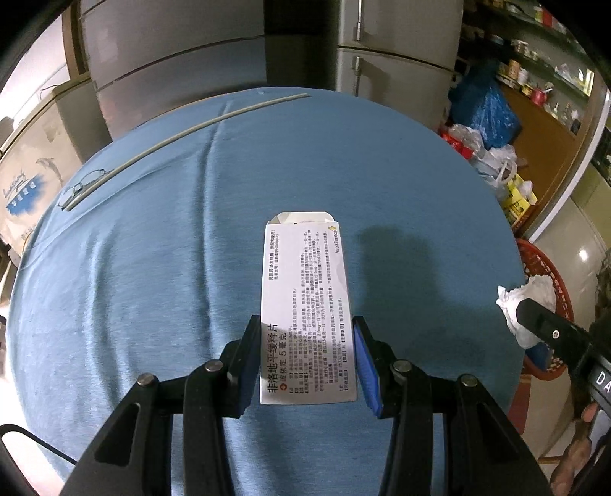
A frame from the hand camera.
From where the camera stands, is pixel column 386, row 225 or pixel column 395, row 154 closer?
pixel column 386, row 225
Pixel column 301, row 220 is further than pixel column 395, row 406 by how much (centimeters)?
8.4 centimetres
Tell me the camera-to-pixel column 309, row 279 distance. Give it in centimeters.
12.3 centimetres
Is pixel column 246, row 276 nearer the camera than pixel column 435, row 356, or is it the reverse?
pixel column 435, row 356
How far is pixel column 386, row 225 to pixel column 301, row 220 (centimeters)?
10.5 centimetres
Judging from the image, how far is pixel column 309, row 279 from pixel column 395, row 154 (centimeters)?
26.9 centimetres
